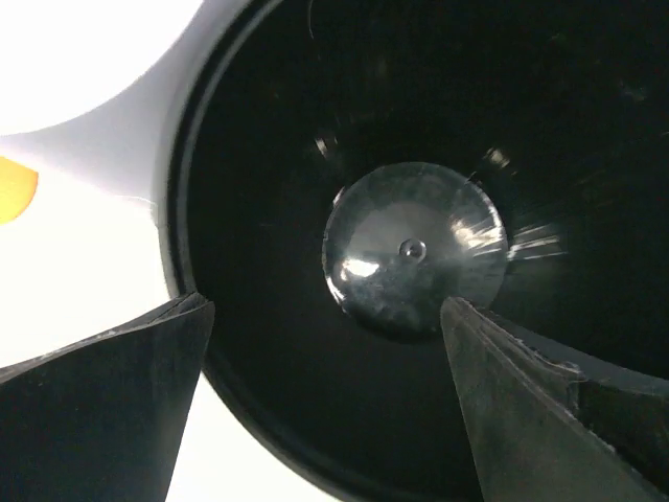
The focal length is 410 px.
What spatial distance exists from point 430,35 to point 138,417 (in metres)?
0.188

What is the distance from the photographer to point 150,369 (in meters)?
0.100

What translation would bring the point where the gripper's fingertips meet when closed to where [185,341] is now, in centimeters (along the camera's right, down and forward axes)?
(-4.2, 1.0, -2.5)

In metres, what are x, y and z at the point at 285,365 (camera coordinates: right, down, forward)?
(-0.020, 0.052, 0.180)

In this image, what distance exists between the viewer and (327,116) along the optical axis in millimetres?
216

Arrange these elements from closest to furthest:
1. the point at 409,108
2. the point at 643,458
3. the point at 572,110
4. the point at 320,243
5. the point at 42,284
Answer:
the point at 643,458, the point at 572,110, the point at 409,108, the point at 320,243, the point at 42,284

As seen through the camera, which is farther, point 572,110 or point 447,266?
point 447,266

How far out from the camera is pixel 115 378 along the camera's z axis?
84 mm

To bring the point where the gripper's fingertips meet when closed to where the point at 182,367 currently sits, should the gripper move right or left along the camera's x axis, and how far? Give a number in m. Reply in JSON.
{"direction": "left", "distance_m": 0.042}

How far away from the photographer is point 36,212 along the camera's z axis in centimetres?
45.9

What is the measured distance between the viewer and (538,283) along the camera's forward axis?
216 millimetres

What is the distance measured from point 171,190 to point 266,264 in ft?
0.214

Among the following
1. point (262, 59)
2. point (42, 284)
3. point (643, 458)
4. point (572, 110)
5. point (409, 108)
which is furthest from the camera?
point (42, 284)

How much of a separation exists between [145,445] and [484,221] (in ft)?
0.684

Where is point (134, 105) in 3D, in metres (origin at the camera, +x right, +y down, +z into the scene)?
(-0.083, -0.060, 0.171)

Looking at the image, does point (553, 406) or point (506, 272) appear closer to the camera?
point (553, 406)

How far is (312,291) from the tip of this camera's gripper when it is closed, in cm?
8.5

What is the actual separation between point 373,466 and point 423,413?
4.3 cm

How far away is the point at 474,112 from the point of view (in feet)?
0.722

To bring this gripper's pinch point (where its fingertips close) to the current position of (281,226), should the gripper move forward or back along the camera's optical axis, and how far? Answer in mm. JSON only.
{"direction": "forward", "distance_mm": 72}

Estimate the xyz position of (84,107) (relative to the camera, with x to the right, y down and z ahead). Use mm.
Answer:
(-98, -55, 160)

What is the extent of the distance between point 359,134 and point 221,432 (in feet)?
1.106

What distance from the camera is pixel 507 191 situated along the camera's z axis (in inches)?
9.27

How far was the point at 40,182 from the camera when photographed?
1.515ft

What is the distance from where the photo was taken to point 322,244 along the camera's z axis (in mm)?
252

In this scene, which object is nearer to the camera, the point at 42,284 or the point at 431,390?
the point at 431,390

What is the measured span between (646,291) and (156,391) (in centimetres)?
19.3
